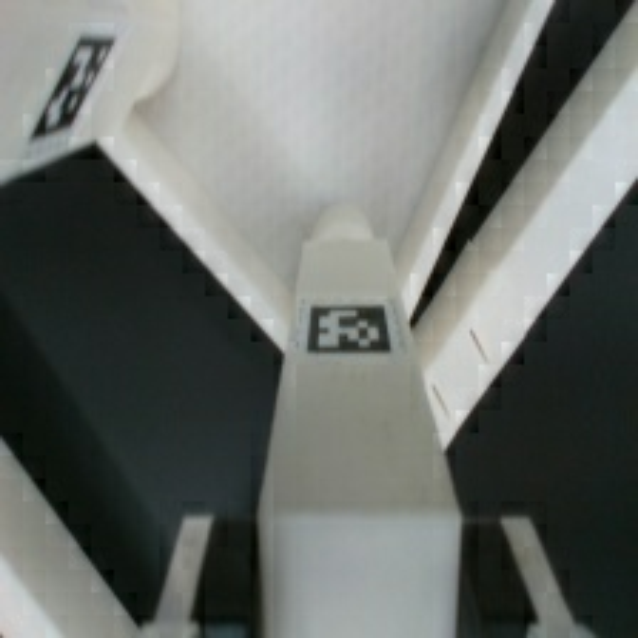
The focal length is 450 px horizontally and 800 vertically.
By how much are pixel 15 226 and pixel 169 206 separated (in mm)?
83

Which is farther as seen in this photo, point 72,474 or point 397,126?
point 72,474

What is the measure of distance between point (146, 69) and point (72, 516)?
0.14 m

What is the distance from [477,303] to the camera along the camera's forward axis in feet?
0.60

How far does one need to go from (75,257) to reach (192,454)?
0.245 feet

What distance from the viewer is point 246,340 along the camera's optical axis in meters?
0.22

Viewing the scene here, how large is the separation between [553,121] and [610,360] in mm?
74

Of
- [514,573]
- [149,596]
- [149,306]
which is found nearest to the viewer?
[514,573]

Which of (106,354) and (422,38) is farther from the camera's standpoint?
(106,354)

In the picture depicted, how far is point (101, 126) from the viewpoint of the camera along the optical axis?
0.16m

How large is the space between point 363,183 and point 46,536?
183 millimetres

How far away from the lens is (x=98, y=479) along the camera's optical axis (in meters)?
0.23

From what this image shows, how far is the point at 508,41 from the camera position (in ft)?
0.59

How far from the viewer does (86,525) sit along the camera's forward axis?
233 mm

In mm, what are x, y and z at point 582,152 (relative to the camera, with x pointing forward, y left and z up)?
(173, -99, 35)

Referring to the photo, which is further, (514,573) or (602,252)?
(602,252)

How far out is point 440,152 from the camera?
0.650 feet

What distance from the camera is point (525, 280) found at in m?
0.18

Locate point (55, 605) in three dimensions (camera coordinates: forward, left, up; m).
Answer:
(0.212, 0.126, -0.077)

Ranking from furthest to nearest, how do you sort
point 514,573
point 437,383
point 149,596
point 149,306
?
point 149,596, point 149,306, point 437,383, point 514,573

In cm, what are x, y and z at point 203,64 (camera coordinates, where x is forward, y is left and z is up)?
(19.1, 5.1, 6.0)

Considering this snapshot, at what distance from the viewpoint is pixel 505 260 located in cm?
18.0
